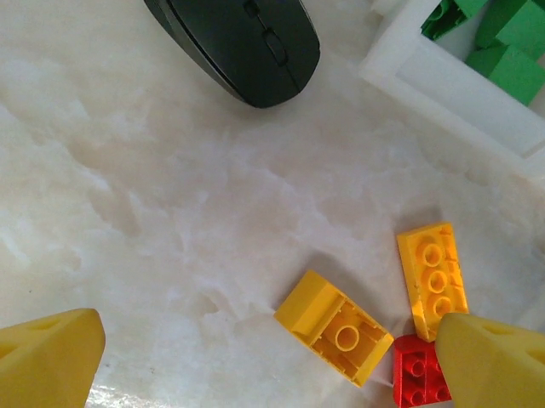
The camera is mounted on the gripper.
The off-center distance of the long yellow-orange brick at <432, 275> from the gripper centerline is 0.093 metres to the right.
In the wrist camera view, aligning the jaws with the black computer mouse takes a move of 0.014 metres to the left and 0.072 metres up.
The arm's lateral step to align the jaws with the small red brick at <416, 374> is 0.079 metres to the right.
In the wrist camera view, aligning the jaws with the upturned yellow brick at <336, 332> takes a move of 0.034 metres to the right and 0.057 metres down.
The small red brick at <416, 374> lies ahead of the gripper tips, along the gripper axis, by 0.052 metres.
The long yellow-orange brick at <432, 275> lies ahead of the gripper tips, along the gripper axis, by 0.086 metres.
The fingertips would draw level with the black computer mouse after a forward move of 0.097 metres.
